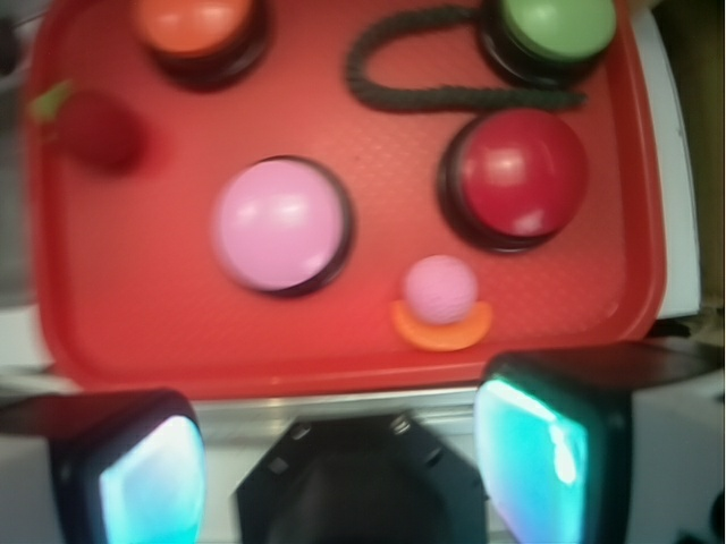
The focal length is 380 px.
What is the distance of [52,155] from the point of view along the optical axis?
0.790 feet

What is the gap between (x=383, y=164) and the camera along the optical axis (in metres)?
0.235

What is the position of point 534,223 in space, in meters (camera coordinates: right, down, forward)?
(0.104, -0.030, 0.202)

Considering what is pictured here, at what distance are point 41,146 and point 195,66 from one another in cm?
12.3

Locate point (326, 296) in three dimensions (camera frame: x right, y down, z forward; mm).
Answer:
(-12, 12, 237)

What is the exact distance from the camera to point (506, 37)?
0.694 ft

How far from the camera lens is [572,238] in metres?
0.233

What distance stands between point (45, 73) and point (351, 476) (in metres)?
0.332

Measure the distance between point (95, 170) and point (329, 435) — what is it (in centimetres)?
22.9

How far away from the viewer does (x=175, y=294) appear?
0.239 m

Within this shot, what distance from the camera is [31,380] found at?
0.248 metres

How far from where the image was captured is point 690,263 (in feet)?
0.760

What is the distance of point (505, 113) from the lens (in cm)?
20.3

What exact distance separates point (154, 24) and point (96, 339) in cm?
20.2
